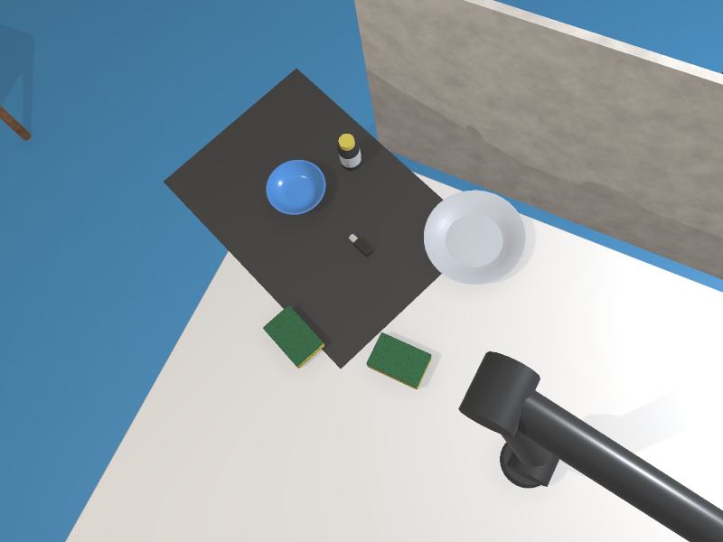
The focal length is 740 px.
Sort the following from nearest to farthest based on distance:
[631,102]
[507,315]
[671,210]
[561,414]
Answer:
[561,414] → [507,315] → [631,102] → [671,210]

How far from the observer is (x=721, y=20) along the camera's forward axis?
2204mm

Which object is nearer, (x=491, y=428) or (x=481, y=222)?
(x=491, y=428)

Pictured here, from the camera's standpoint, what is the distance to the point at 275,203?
1.456m

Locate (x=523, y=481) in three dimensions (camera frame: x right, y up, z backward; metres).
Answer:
(0.269, -0.349, -1.231)

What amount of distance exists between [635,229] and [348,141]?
2.980ft

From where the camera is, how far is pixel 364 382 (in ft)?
4.419

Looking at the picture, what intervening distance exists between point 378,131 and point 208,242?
1.913 ft

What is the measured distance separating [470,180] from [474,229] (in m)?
0.719

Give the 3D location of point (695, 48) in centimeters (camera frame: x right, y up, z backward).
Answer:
(98.3, 65.6, -218.3)

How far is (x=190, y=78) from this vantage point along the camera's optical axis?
7.656 ft

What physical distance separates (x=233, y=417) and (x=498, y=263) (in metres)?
0.565

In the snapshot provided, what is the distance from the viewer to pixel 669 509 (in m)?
0.848

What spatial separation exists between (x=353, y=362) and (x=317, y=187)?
360 mm

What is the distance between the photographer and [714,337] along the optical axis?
4.292 feet

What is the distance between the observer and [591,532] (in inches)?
48.31

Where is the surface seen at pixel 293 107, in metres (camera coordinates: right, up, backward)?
(-0.142, 0.341, -1.548)

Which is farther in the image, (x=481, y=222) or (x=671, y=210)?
(x=671, y=210)

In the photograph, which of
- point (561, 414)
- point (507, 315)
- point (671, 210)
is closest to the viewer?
point (561, 414)

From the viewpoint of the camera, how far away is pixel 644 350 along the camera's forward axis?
131.3cm

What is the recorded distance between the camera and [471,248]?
140.3 centimetres

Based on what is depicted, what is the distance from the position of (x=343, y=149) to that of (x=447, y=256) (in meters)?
0.284
